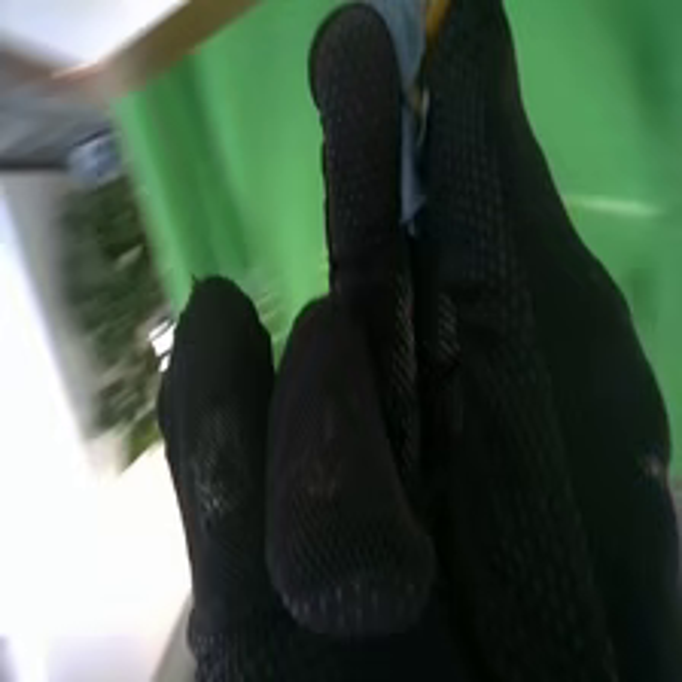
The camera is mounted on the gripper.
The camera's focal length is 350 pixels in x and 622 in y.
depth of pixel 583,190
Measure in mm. 1143 mm
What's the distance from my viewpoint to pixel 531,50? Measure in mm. 1043 mm
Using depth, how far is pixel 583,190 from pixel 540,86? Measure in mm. 258 mm
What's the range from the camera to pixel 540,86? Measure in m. 1.069 m
